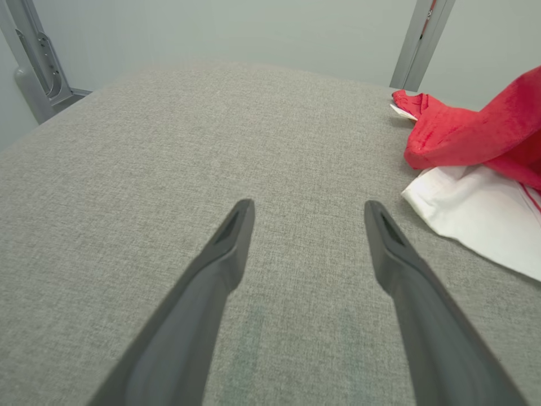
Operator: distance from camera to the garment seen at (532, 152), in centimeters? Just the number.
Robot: 18.8
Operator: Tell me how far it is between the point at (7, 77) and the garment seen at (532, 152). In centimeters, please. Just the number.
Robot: 85.9
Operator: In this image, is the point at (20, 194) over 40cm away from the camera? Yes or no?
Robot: no
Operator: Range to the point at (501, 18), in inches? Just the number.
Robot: 19.3
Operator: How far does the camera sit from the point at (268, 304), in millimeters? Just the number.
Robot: 150
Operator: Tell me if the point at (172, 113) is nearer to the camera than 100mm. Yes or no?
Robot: no
